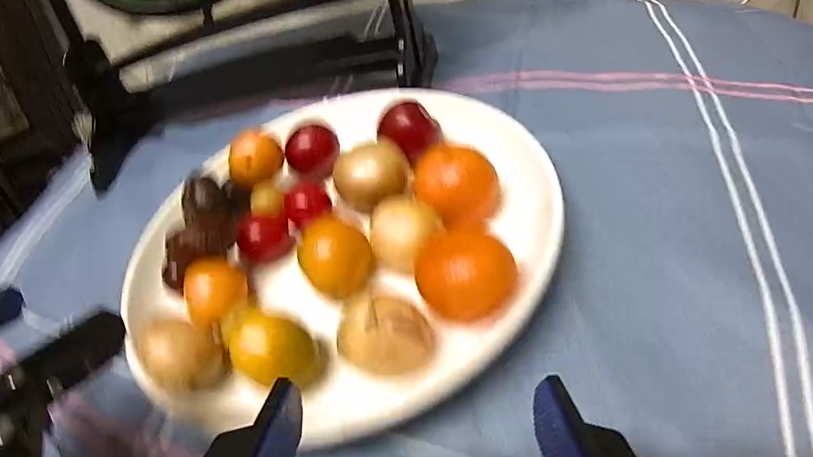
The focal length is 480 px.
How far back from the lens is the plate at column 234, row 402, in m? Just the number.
0.212
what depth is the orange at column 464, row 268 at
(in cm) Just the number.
19.8
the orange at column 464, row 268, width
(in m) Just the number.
0.042
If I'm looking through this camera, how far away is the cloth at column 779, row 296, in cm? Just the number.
18.3
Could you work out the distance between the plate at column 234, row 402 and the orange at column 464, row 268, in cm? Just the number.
12.7
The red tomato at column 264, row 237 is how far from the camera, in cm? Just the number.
26.0
